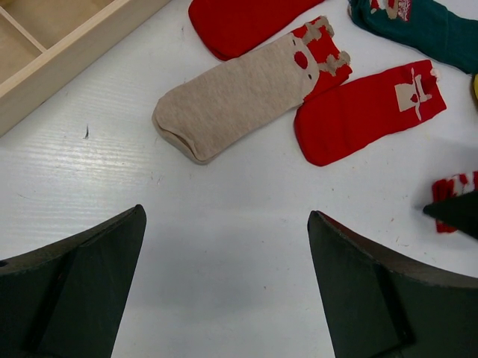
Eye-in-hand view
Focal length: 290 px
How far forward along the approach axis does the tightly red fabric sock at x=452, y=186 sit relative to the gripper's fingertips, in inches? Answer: 6.9 in
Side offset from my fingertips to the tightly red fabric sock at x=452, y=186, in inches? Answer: 12.0 in to the right
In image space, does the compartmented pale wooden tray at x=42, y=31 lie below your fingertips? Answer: no
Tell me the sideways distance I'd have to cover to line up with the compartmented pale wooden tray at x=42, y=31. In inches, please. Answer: 6.8 in to the left
